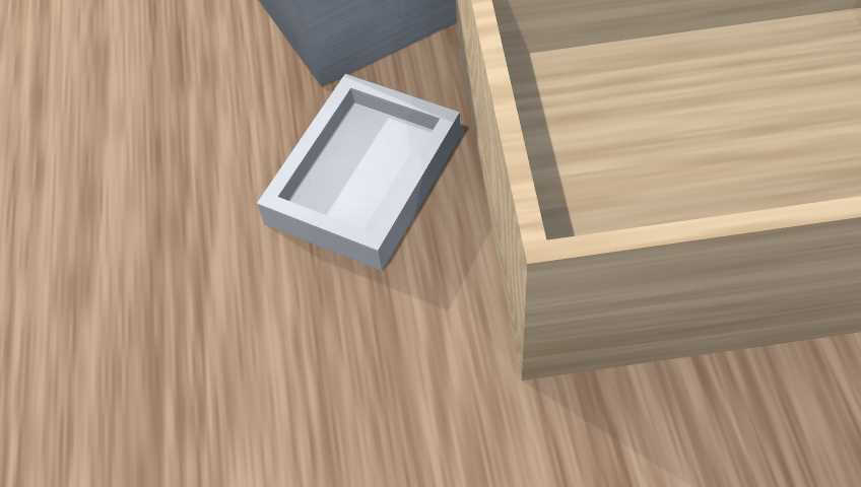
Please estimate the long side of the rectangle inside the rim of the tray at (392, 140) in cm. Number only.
6.6
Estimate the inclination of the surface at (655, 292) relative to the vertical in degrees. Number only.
0
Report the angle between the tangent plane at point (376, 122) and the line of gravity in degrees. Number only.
90
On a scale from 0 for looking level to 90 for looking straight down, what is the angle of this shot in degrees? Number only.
58
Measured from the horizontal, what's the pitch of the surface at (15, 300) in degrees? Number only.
0
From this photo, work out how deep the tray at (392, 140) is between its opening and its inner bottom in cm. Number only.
1.0
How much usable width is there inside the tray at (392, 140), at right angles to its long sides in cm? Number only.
4.5
